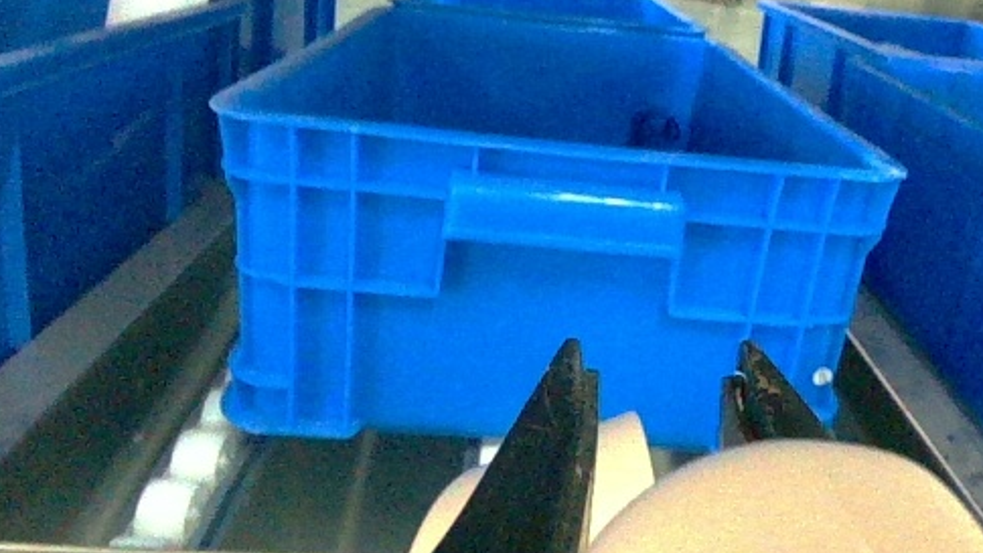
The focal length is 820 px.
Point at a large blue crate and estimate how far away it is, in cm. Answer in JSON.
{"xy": [473, 191], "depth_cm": 34.7}
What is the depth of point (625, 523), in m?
0.069
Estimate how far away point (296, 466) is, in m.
0.424
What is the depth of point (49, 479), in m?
0.369
